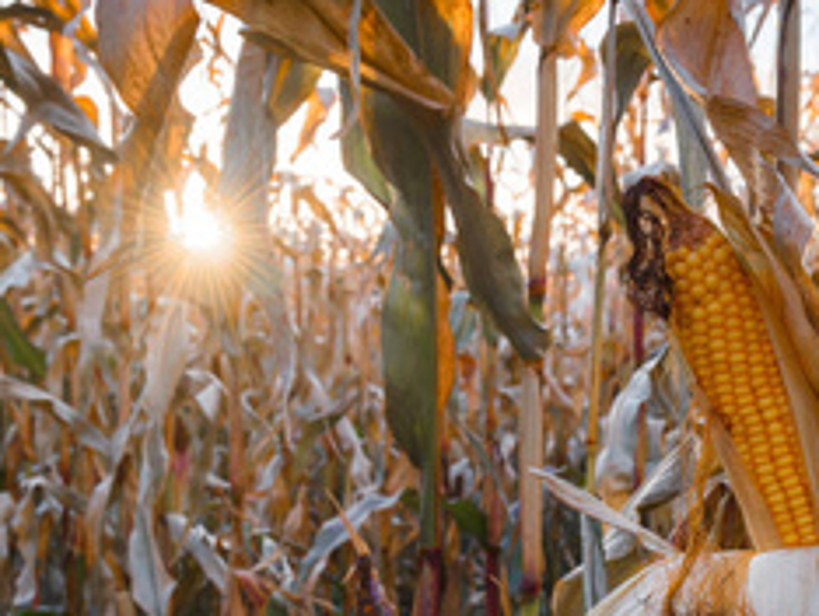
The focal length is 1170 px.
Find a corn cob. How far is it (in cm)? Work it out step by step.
Pixel: (722, 344)
Opposite edges: (645, 180), (813, 544)
Apparent span = sqrt((813 - 645)^2 + (544 - 180)^2) = 401 px
Actual span: about 19.2 cm
Distance from the camera = focal length * actual span / apparent span = 1170 * 19.2 / 401 = 56.0 cm
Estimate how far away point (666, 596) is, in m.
0.550
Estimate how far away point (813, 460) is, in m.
0.556
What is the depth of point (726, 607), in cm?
54.1
